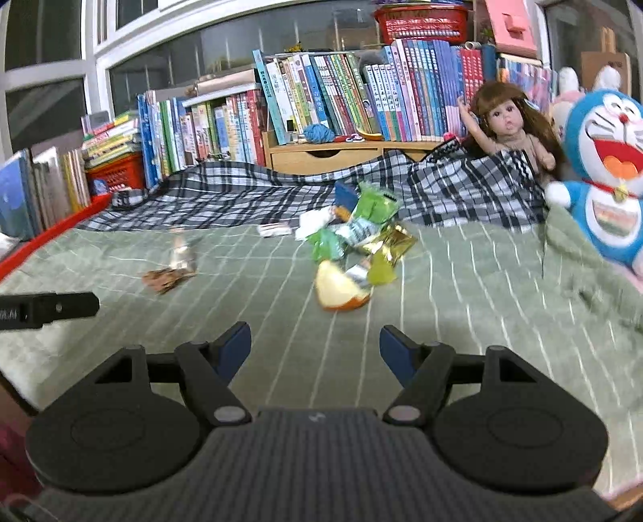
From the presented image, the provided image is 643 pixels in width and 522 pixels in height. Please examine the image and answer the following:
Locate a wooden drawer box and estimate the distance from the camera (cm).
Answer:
(321, 154), 62.5 cm

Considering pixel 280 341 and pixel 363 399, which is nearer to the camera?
pixel 363 399

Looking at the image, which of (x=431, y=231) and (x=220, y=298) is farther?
(x=431, y=231)

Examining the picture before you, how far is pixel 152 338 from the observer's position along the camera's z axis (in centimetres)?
24.8

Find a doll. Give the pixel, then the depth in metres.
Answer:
[510,124], 0.401 metres

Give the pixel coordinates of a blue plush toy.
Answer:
[611,176]

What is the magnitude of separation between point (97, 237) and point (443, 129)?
0.77 m

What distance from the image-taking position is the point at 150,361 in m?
0.08

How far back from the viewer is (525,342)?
0.646ft

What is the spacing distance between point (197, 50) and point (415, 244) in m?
0.99

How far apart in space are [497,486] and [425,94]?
0.67m

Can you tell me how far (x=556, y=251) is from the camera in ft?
0.94

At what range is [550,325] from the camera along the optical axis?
203 millimetres

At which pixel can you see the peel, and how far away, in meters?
[339,289], 0.274 meters

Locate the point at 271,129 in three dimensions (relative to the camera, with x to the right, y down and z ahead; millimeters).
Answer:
(-112, -301, 659)

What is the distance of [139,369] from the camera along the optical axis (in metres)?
0.07

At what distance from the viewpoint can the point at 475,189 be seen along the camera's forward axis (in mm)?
470

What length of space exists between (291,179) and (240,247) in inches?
11.43

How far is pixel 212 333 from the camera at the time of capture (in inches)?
9.81

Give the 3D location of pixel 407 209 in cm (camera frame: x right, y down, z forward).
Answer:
(13.7, -7.4, 44.5)

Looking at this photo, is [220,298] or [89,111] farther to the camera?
[89,111]

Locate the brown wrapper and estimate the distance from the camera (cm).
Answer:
(166, 278), 32.3 cm
